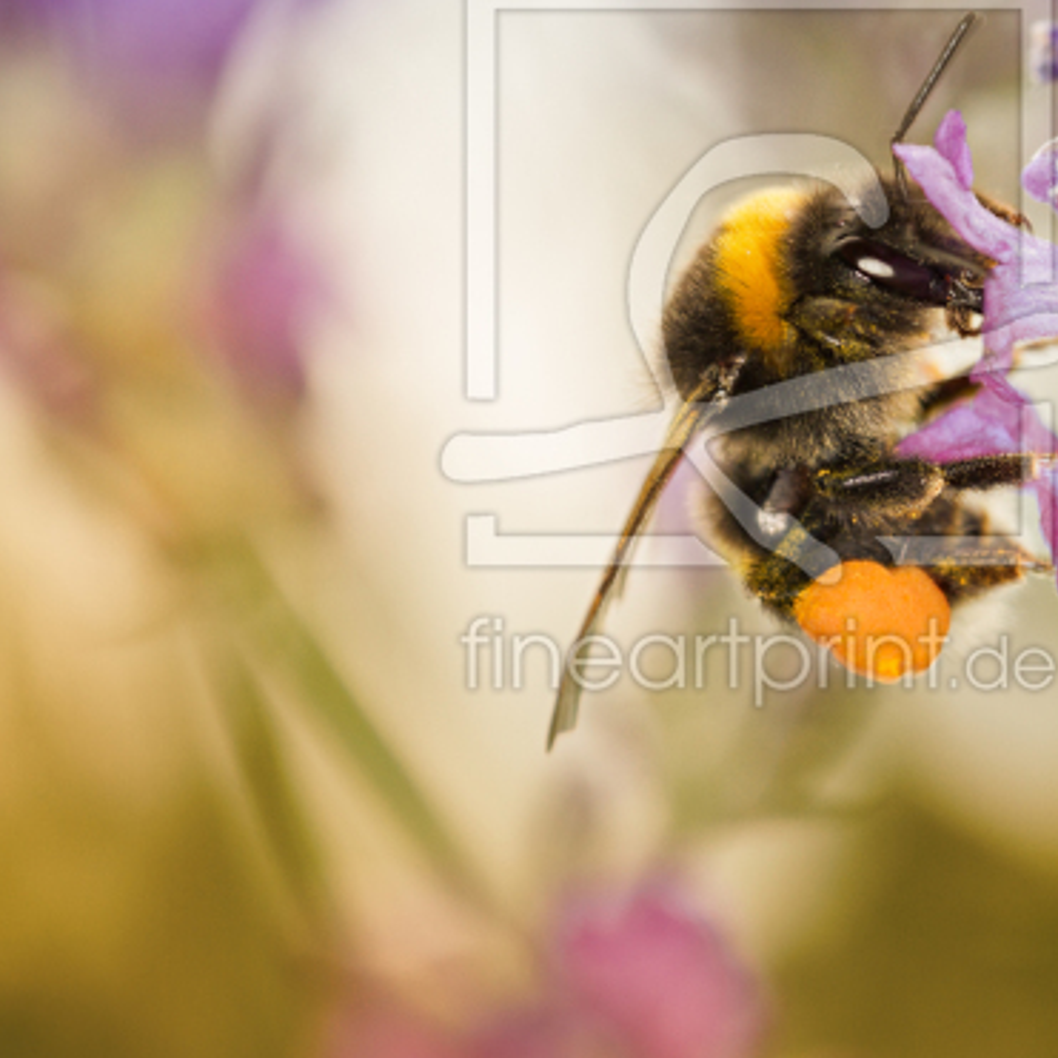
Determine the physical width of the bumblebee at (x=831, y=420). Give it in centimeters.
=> approx. 0.9 centimeters
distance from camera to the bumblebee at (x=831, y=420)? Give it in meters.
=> approx. 0.050 meters
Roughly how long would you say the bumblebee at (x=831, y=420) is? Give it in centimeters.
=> approx. 1.6 centimeters
